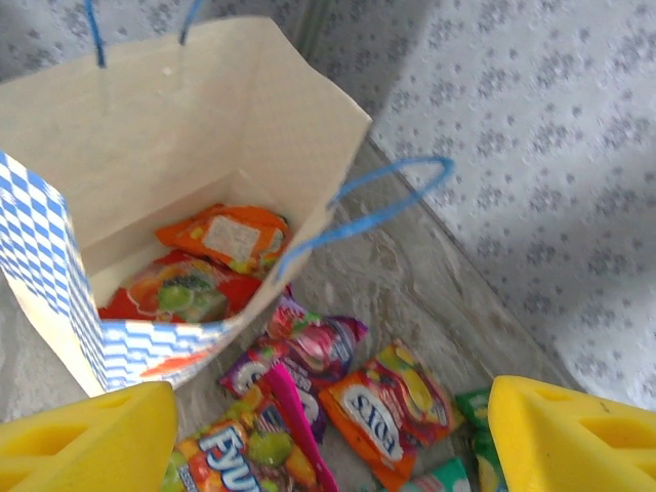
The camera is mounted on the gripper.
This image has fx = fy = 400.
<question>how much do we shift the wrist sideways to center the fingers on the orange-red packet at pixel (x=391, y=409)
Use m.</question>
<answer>Should be 0.071 m right.</answer>
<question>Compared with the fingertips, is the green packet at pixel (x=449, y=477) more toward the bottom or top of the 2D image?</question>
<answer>The green packet at pixel (x=449, y=477) is closer to the bottom edge than the fingertips.</answer>
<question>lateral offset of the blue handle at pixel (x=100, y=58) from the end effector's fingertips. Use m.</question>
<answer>Roughly 0.160 m left.</answer>
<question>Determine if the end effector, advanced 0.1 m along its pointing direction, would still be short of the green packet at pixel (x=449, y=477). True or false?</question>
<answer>true</answer>
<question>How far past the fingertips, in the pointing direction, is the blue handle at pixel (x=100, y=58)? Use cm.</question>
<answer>I'd say 23.8 cm.</answer>
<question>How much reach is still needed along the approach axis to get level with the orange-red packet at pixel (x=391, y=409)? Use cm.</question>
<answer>Approximately 26.6 cm.</answer>
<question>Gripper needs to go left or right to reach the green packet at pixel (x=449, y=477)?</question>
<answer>Right, as far as I can tell.</answer>
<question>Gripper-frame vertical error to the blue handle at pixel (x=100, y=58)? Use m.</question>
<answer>The gripper's vertical error to the blue handle at pixel (x=100, y=58), expressed in its own frame, is 0.072 m up.</answer>
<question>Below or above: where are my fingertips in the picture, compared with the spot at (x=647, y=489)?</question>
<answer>The fingertips appear above the spot at (x=647, y=489) in the picture.</answer>
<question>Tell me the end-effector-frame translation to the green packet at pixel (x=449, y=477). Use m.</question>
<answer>It's 0.135 m right, 0.353 m down and 0.223 m forward in the gripper's frame.</answer>
